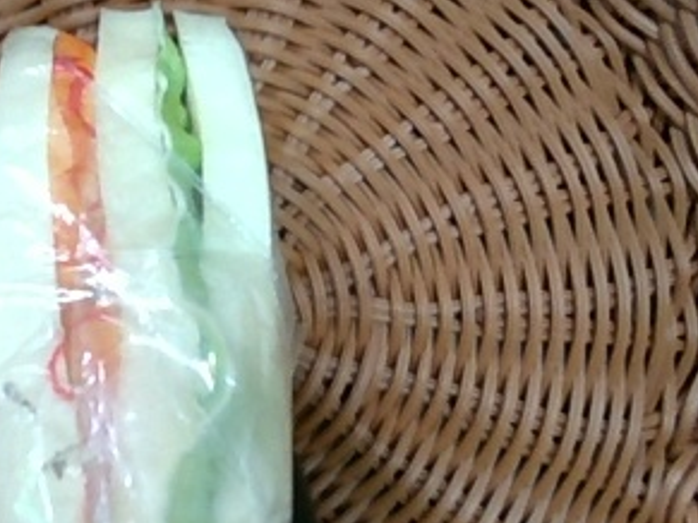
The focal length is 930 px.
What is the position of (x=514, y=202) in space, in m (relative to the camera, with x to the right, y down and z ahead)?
(0.036, -0.013, 0.213)

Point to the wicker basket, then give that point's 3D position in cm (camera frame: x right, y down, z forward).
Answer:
(591, 169), at (5.2, -2.1, 21.1)

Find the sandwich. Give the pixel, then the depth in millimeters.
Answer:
(123, 361), 133 millimeters

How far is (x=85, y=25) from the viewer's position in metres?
0.199

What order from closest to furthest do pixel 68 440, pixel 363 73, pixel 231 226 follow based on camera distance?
pixel 68 440
pixel 231 226
pixel 363 73

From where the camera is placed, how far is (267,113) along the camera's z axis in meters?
0.207

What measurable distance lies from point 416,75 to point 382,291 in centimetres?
4.8

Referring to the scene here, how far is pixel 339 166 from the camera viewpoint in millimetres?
210

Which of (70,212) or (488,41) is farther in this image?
(488,41)

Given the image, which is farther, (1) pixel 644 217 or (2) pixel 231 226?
(1) pixel 644 217

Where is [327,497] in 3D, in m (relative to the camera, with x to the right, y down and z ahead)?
(-0.006, 0.052, 0.216)

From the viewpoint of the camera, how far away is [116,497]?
0.409 feet

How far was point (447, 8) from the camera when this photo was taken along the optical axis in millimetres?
204

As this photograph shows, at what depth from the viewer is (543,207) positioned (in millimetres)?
213

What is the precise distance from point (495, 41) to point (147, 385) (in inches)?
4.57

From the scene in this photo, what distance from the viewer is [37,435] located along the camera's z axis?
127mm

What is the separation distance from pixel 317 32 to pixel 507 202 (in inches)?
2.21

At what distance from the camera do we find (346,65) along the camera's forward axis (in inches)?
8.13

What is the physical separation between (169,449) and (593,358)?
11.6 centimetres
